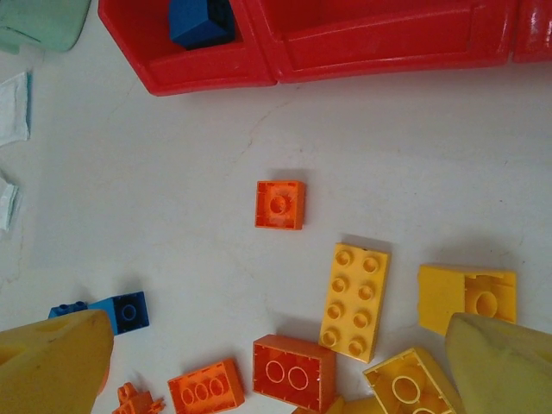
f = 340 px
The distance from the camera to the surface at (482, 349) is 7.9 cm.
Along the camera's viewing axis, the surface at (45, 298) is 40.4 cm out.
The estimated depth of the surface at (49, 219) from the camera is 40.8 cm.
